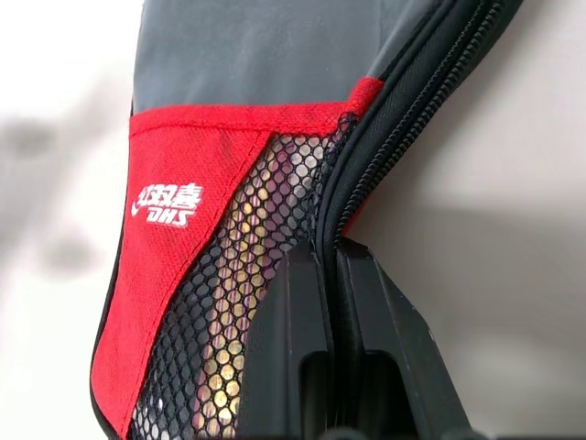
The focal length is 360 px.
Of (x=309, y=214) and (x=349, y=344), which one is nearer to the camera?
(x=349, y=344)

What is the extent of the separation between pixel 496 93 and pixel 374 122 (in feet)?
0.133

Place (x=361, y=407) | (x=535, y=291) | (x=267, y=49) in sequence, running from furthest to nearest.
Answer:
(x=267, y=49) > (x=535, y=291) > (x=361, y=407)

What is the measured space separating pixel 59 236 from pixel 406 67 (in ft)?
0.685

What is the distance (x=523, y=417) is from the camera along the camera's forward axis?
0.089 metres

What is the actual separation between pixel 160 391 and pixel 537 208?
117 mm

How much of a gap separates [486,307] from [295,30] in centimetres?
10.5

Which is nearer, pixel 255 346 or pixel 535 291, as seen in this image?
pixel 255 346

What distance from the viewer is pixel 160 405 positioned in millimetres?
106

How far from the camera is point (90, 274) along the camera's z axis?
188 millimetres

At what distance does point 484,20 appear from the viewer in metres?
0.087

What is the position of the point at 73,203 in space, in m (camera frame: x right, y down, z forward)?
(-0.126, -0.010, 0.210)

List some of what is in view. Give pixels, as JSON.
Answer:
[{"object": "red mesh pocket", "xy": [173, 202]}]

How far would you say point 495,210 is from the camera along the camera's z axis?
0.098m

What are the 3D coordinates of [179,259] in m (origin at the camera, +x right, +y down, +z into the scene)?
(-0.035, 0.013, 0.117)

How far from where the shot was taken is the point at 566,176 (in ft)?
0.303

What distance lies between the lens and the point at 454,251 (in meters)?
0.100

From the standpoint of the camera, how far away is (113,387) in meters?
0.128
